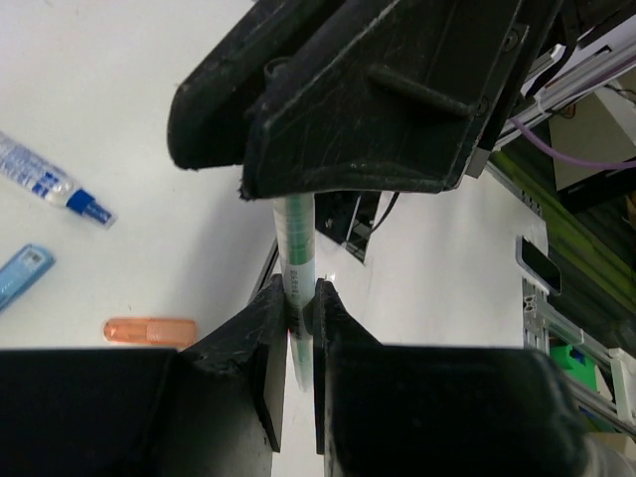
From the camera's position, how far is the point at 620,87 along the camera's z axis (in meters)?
0.67

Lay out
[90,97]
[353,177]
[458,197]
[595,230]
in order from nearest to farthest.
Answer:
[353,177], [90,97], [458,197], [595,230]

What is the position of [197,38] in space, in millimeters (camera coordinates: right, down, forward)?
(-174, -295, 559)

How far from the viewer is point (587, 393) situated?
76.7cm

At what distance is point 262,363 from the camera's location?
0.07 meters

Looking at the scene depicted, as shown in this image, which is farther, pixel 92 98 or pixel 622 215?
pixel 622 215

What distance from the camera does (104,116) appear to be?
442 mm

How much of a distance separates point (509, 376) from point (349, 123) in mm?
67

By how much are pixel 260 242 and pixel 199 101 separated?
1.429 ft

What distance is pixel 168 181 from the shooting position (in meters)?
0.46

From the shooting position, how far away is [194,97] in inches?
2.59

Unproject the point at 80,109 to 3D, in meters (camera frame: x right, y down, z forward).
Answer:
(-0.264, -0.147, 0.430)

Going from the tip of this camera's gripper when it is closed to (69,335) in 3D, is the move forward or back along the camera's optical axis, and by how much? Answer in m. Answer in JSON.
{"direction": "forward", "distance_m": 0.201}

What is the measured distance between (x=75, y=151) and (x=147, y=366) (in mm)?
462

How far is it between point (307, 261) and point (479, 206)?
30.81 inches

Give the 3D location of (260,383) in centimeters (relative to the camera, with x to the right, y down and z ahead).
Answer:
(-0.9, 2.2, 6.1)

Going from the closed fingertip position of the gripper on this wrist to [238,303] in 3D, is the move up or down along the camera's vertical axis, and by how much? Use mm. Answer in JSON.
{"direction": "down", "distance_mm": 54}

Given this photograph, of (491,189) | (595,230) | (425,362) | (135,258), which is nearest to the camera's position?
(425,362)

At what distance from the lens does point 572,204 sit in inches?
132.60

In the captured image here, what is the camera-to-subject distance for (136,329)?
0.37 meters

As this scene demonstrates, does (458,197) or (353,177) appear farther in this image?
(458,197)

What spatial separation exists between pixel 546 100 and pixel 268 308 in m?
0.76

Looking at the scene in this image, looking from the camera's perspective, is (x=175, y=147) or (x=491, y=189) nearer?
(x=175, y=147)

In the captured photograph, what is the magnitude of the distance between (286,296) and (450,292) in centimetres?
60.0

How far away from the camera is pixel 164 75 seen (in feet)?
1.66

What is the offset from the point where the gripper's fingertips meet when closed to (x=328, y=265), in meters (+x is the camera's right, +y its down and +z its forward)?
(0.020, 0.016, 0.389)

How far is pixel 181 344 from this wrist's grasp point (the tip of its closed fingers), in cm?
28.8
